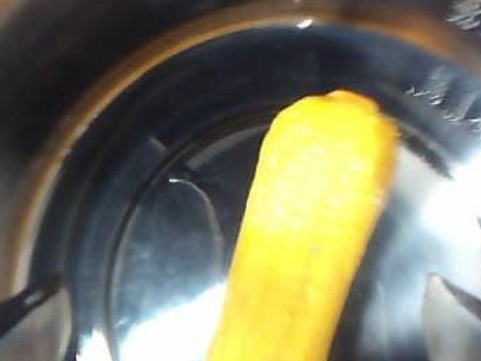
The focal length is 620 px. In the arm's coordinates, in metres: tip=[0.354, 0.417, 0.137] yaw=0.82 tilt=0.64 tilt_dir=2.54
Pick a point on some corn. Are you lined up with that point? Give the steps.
Corn: at (297, 282)
Where the gripper would land if it went straight down: (257, 298)
Error right in the image ≈ 0.010 m
Error up in the image ≈ 0.004 m
Image right, in the arm's axes = (cos(yaw), sin(yaw)) = (cos(0.82), sin(0.82)) = (0.682, 0.731)
Image up, in the arm's axes = (-sin(yaw), cos(yaw)) = (-0.731, 0.682)
Move = error right * image right + error up * image up = 0.010 * (0.682, 0.731) + 0.004 * (-0.731, 0.682) = (0.004, 0.010) m
New position = tip + move = (0.354, 0.417) + (0.004, 0.010) = (0.358, 0.427) m
Distance to move = sqrt(0.004^2 + 0.010^2) = 0.011 m
Lined up (within 0.02 m)? 0.011 < 0.02, so yes
